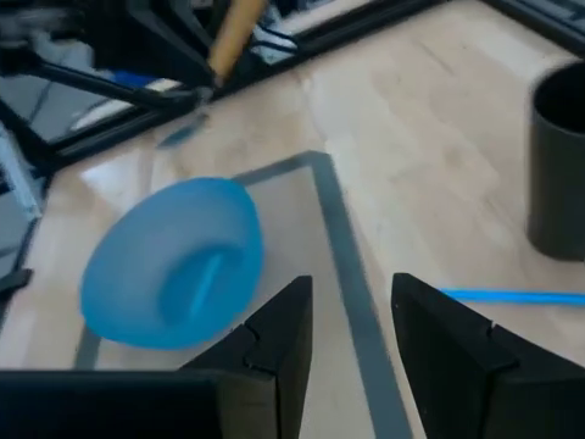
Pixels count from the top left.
(1) Which of pixel 542,323 and pixel 383,159 is the camera farther from? Answer in JSON.
Solution: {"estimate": "pixel 383,159"}
(2) what's the gap in depth from pixel 558,107 to pixel 567,29
I need it in cm. Answer in JSON.
Solution: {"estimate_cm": 18.3}
(3) What's the range from the camera to pixel 312,231 in cm? Answer in JSON.
Solution: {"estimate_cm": 39.6}
(4) Report the depth value at pixel 191,327. I need it in cm. Answer in JSON.
Solution: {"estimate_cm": 30.5}
(5) What's the z-distance of pixel 483,79 from the camera in cm? Answer in JSON.
Solution: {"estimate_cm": 45.4}
(6) what is distance between pixel 558,107 and pixel 483,79
I need it in cm. Answer in JSON.
Solution: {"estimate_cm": 22.7}
(7) What is the Euclidean distance between pixel 383,159 and pixel 567,29 in cm? Answer in JSON.
Solution: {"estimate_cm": 26.5}
